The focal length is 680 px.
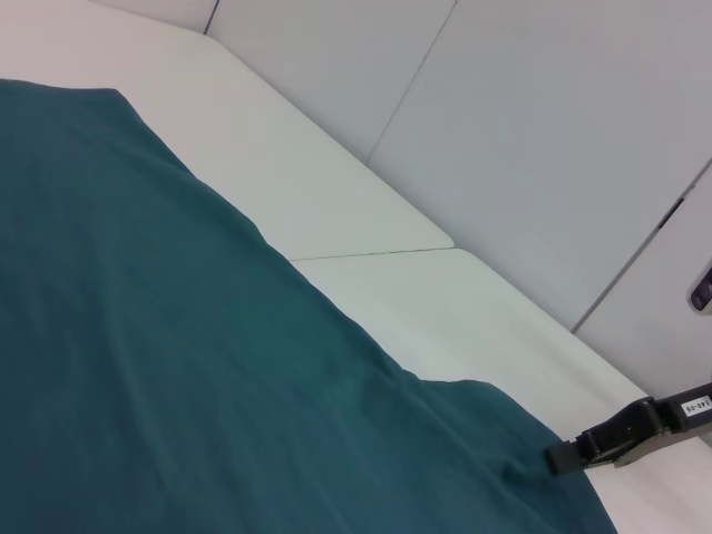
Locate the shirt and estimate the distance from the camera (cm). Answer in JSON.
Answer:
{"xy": [167, 336], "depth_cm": 43.8}

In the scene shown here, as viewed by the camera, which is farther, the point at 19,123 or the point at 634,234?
the point at 634,234

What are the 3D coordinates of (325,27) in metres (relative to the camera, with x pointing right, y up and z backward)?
(-0.045, 0.359, -1.024)

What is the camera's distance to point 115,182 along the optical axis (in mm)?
571

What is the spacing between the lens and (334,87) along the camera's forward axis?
102.5 centimetres

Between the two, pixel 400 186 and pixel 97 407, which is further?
pixel 400 186

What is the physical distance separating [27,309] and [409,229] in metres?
0.54

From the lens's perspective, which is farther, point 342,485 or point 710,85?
point 710,85

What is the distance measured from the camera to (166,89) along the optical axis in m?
0.83

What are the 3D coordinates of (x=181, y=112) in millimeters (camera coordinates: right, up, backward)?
(-203, 180, -791)

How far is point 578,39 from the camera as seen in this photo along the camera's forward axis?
82.3cm

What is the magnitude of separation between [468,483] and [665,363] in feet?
1.44

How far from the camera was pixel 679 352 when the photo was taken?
0.79 metres

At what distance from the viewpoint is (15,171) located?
0.51 meters

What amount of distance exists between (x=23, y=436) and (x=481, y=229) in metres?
0.69

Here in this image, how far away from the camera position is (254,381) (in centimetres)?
44.5

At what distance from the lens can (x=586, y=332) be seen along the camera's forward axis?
850 mm

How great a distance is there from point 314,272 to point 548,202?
37.3 cm
